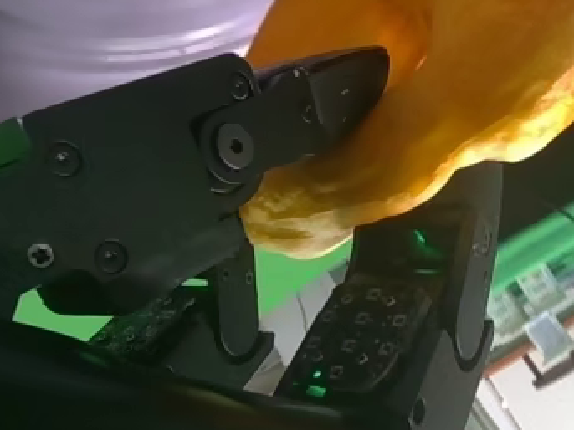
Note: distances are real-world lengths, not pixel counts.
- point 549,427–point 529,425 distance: 5.9 cm
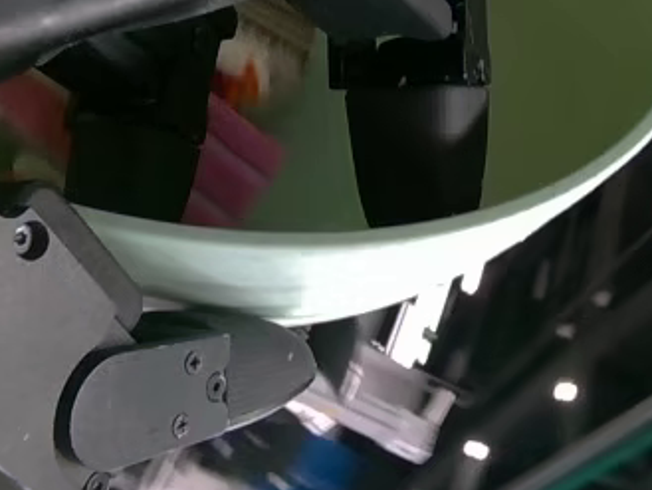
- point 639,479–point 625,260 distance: 134.1 cm
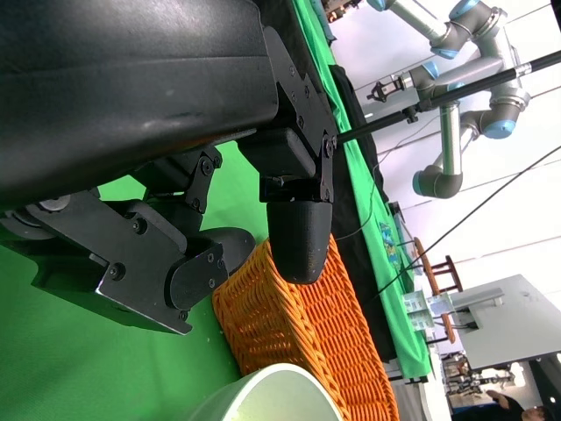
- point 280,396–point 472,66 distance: 170.2 cm
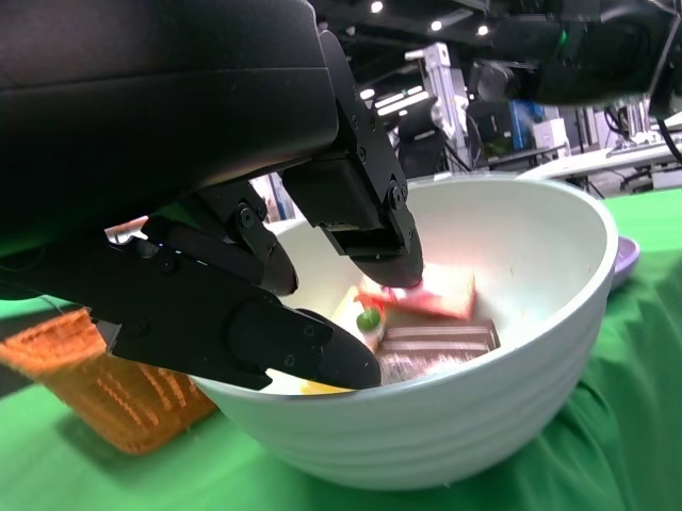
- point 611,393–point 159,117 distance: 25.8 cm
